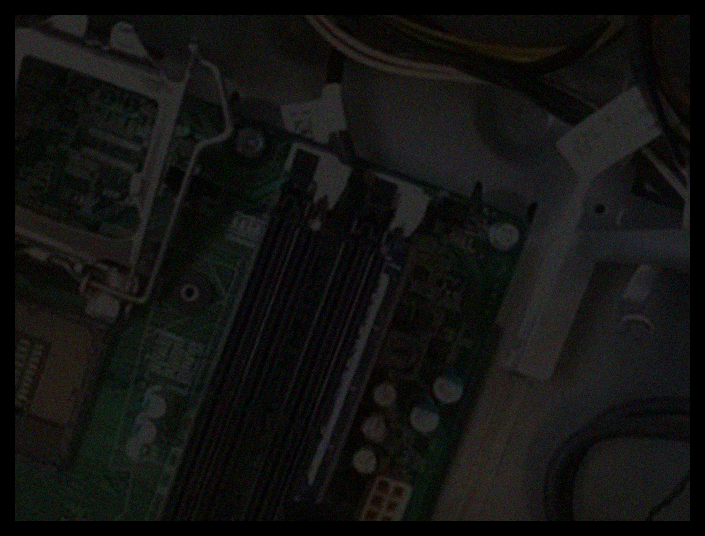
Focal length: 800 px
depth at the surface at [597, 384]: 24 centimeters
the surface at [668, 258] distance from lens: 18 centimeters
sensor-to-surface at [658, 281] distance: 24 centimeters
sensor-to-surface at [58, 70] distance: 21 centimeters
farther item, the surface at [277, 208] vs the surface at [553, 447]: The surface at [553, 447]
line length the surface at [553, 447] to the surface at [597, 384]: 2 centimeters
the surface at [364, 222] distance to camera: 20 centimeters
